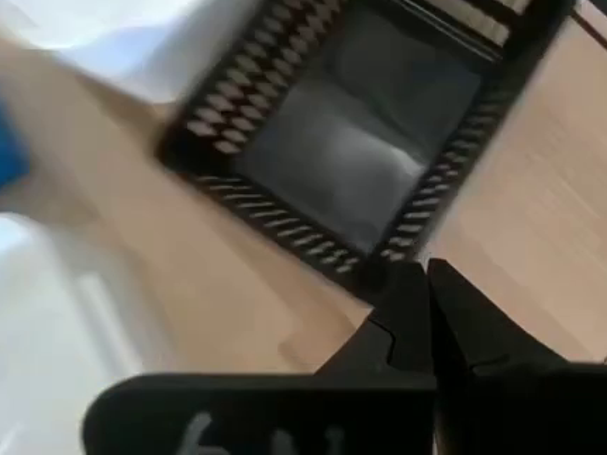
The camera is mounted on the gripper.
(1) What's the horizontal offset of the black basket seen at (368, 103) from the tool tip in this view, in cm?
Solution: left: 1.4 cm
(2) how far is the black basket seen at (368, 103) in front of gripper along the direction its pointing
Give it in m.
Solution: around 0.178 m
